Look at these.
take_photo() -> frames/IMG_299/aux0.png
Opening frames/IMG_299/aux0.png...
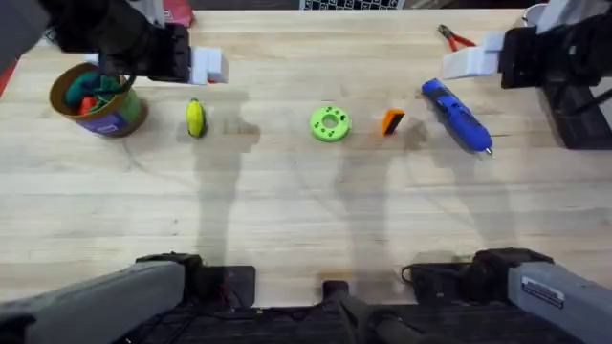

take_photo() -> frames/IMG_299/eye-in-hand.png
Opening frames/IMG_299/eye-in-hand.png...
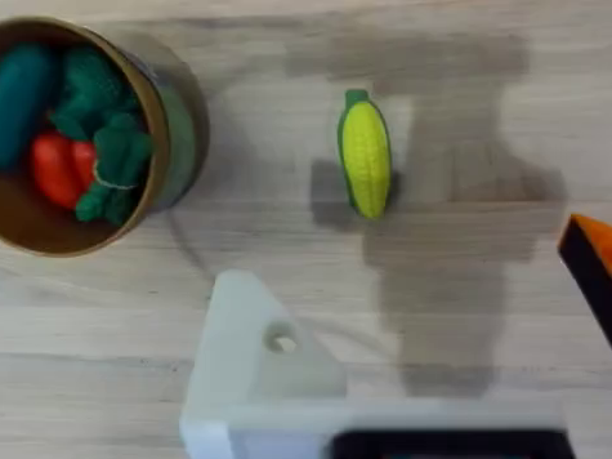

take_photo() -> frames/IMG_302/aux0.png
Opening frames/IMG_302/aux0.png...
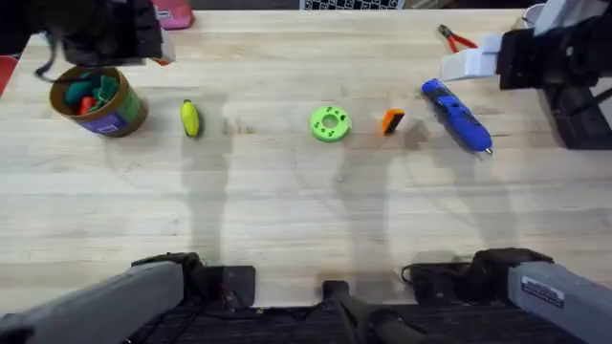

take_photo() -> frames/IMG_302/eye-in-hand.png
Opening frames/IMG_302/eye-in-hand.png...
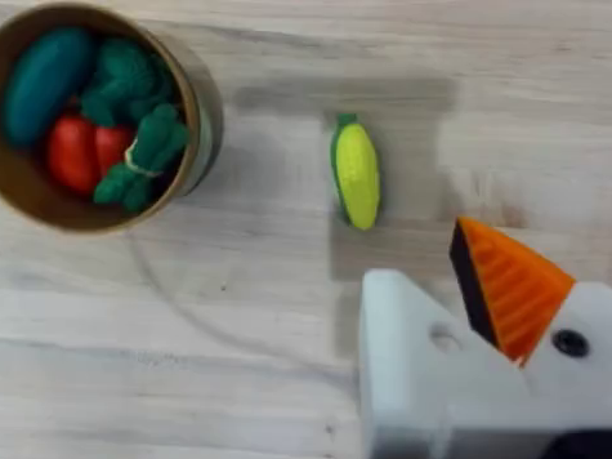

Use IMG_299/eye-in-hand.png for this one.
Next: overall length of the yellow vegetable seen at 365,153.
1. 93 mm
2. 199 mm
1
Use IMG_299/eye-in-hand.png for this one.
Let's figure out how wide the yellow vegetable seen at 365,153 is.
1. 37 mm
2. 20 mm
1
